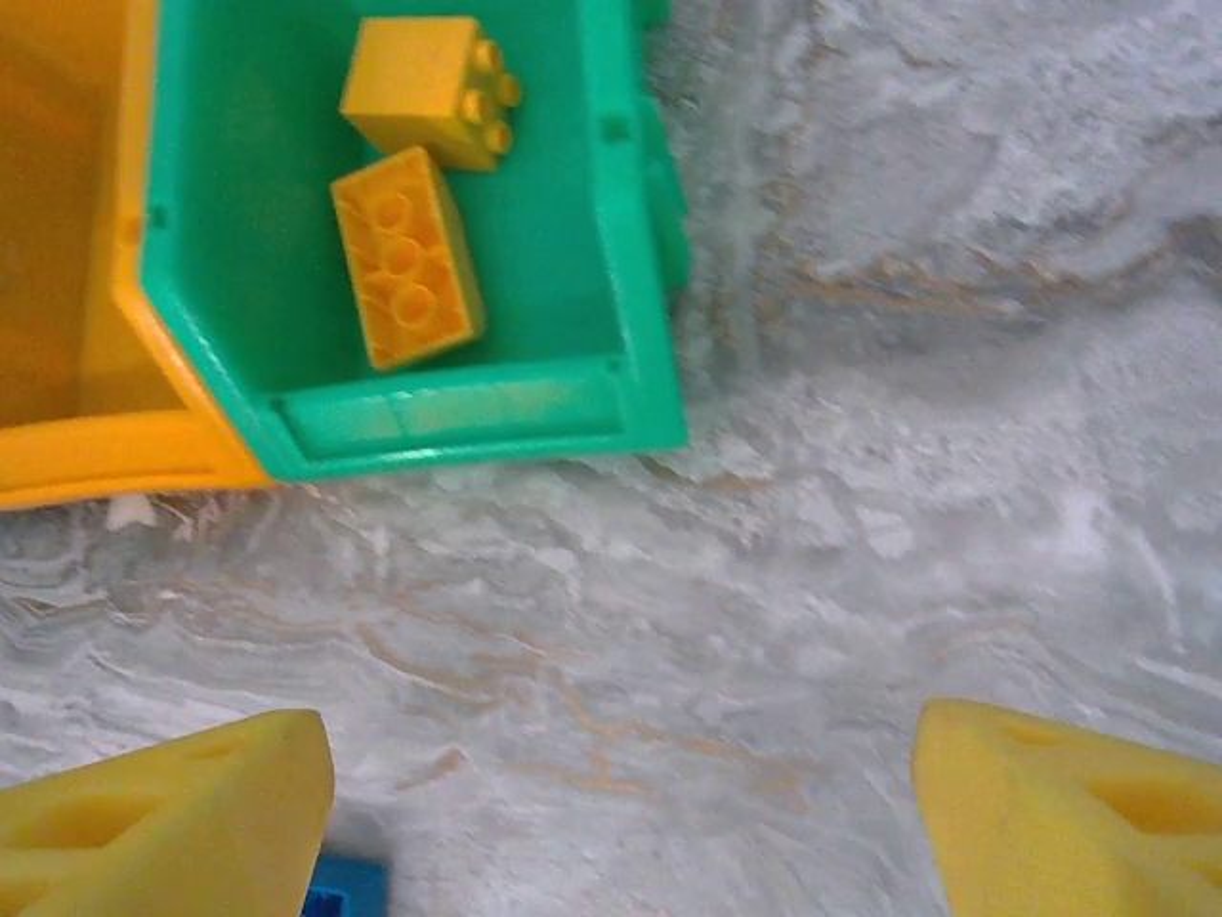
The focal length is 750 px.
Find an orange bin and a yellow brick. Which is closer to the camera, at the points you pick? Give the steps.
Orange bin: pixel (69, 339), depth: about 26.8 cm
Yellow brick: pixel (430, 85), depth: about 21.5 cm
Compare the depths: 21.5 < 26.8
Closer to the camera: yellow brick
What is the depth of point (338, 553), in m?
0.24
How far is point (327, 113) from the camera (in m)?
0.23
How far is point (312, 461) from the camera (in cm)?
20.6
